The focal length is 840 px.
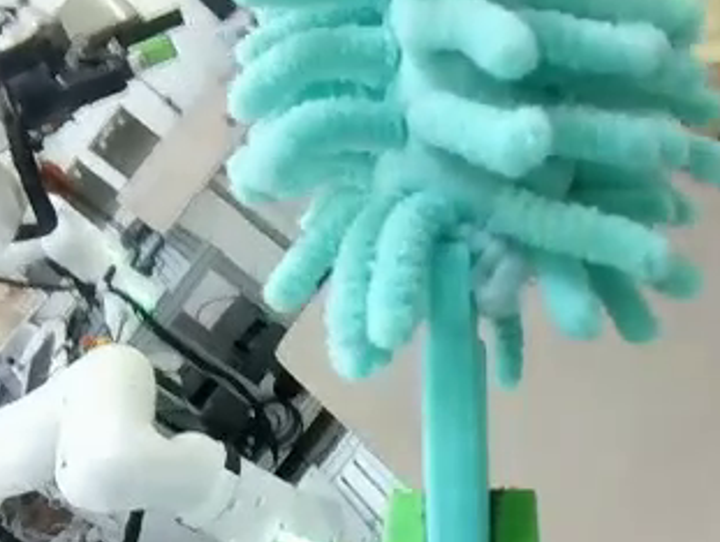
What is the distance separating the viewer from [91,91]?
0.714 metres

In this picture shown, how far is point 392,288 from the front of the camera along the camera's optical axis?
0.111 metres

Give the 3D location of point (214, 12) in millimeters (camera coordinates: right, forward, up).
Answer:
(-1234, 6666, 2138)

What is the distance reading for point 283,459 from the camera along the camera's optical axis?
100.57 inches

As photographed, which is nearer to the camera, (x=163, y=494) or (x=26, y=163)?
(x=26, y=163)

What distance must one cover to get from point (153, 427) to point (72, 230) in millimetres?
1579

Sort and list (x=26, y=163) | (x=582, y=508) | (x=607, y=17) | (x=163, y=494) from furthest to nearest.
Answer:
(x=163, y=494), (x=26, y=163), (x=582, y=508), (x=607, y=17)

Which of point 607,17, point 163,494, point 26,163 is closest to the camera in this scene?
point 607,17

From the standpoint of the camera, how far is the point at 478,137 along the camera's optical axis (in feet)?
0.339

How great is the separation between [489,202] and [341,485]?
111.4 cm

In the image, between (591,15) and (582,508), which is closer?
(591,15)

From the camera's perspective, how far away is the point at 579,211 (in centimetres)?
10.9

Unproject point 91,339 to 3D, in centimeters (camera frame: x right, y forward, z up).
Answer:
(-84.8, 253.6, -20.5)

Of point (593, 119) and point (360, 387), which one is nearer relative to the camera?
point (593, 119)

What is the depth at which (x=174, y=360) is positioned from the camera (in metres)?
2.566

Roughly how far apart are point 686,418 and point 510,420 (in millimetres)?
195

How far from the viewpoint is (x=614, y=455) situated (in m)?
0.648

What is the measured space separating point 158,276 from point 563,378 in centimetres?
199.0

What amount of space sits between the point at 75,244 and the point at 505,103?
2.471 meters

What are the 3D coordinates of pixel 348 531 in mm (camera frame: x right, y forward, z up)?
(-19, 1074, -345)

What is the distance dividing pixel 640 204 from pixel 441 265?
0.029 meters

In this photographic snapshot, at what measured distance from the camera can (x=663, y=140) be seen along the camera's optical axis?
0.350ft

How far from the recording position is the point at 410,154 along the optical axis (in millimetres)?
114
